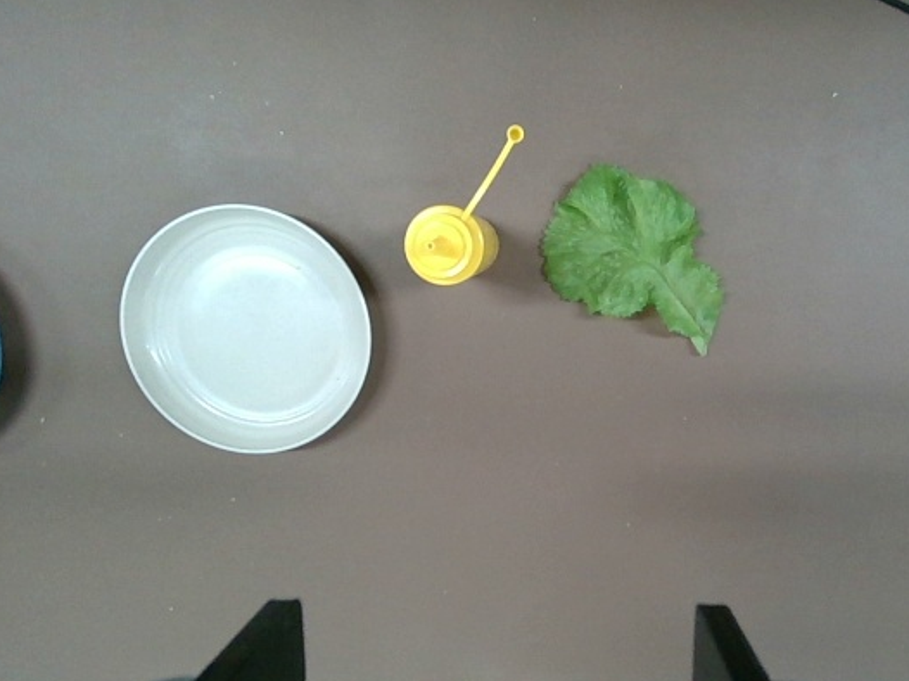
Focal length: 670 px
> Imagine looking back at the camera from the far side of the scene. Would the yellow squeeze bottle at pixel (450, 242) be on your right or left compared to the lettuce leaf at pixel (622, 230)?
right
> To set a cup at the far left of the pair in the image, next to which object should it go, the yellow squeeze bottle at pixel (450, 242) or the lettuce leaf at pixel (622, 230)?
the yellow squeeze bottle
